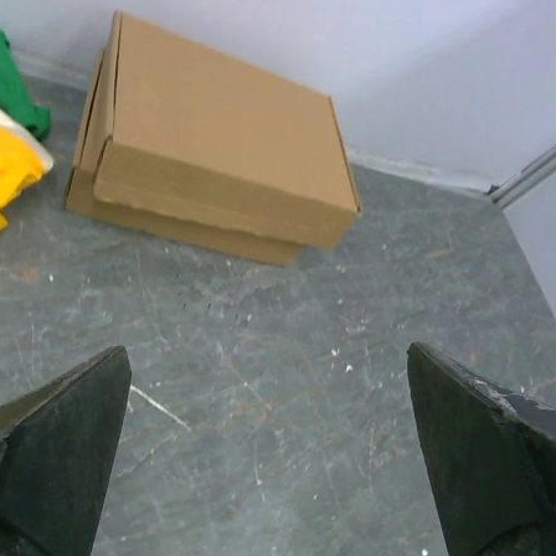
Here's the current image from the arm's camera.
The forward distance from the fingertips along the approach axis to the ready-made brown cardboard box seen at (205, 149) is 29.6 cm.
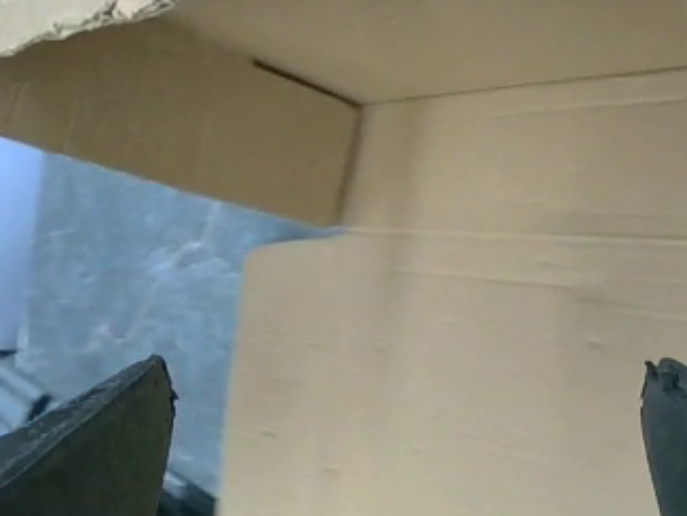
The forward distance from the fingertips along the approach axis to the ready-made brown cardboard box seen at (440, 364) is 10.6 cm.
